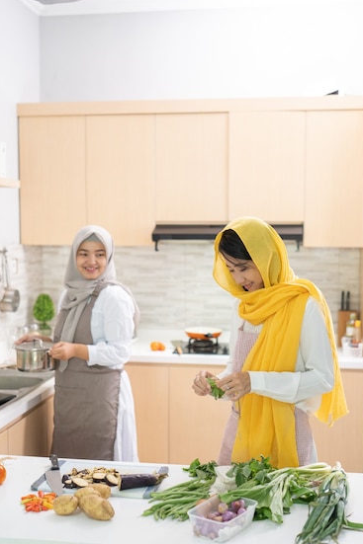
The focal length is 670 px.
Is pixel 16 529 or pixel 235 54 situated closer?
pixel 16 529

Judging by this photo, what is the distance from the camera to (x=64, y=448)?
10.4 ft

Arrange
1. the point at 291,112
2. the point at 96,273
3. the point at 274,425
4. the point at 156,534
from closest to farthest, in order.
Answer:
the point at 156,534 → the point at 274,425 → the point at 96,273 → the point at 291,112

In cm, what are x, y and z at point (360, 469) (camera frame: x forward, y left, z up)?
(370, -100, -110)

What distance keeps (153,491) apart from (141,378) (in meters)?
1.98

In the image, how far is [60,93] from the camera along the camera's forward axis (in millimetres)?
4449

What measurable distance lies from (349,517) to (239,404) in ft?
2.13

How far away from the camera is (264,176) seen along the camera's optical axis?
3948 millimetres

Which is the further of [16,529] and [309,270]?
[309,270]

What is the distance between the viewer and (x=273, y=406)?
2204mm

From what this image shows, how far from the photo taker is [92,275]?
317 cm

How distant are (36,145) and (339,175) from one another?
6.06 feet

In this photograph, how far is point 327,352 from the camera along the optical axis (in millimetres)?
2166

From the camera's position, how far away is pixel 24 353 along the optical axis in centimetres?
295

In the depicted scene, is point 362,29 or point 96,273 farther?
point 362,29

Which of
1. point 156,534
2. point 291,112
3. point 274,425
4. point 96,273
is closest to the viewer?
point 156,534

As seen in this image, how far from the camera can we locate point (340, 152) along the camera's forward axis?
387 cm

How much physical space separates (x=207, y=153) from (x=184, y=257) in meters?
0.76

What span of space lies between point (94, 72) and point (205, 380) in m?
2.88

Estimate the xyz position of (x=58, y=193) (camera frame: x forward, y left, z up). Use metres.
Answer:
(4.14, 0.76, 0.49)

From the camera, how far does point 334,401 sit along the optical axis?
7.39 ft

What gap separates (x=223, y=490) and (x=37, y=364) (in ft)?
4.57

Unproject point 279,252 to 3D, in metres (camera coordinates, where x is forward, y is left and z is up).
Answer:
(2.26, -0.33, 0.07)
